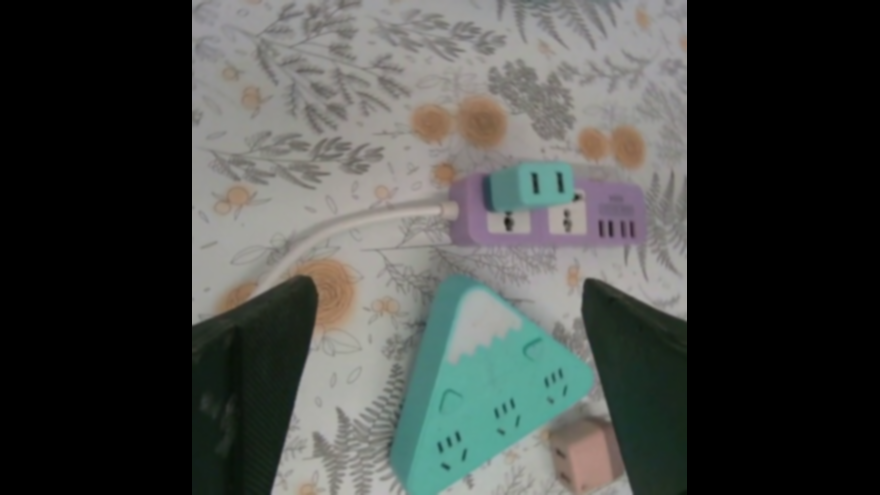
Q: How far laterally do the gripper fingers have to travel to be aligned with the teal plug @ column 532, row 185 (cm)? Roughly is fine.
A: 5 right
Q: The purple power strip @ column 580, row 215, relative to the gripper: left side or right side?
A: right
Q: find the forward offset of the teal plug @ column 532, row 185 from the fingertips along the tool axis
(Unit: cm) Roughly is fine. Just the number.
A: 10
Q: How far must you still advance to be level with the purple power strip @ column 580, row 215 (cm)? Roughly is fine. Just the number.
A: 14
